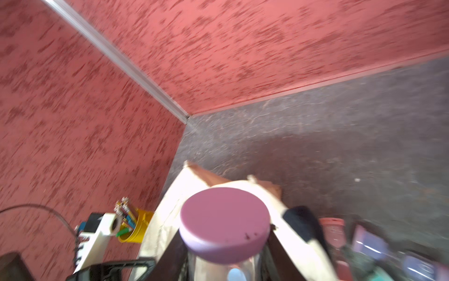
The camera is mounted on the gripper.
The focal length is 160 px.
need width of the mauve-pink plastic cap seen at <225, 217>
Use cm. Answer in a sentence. A gripper closing on the mauve-pink plastic cap seen at <225, 217> needs an opening of about 4.0 centimetres.
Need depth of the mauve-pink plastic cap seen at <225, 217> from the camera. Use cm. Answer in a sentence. The mauve-pink plastic cap seen at <225, 217> is at a depth of 7.3 centimetres.
